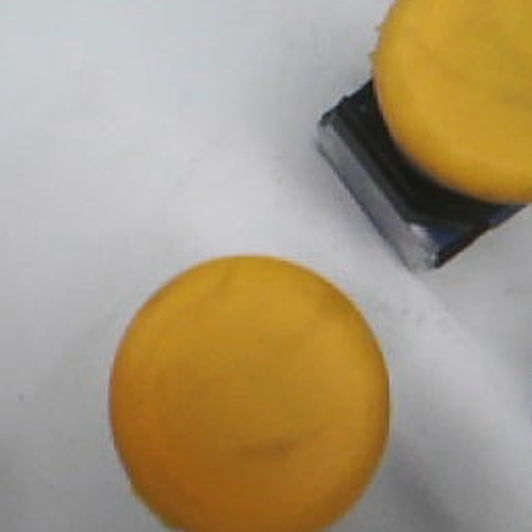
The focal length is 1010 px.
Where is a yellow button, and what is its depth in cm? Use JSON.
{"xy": [249, 406], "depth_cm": 13.5}
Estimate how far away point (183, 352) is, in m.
0.14
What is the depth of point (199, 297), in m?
0.14
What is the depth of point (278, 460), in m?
0.13
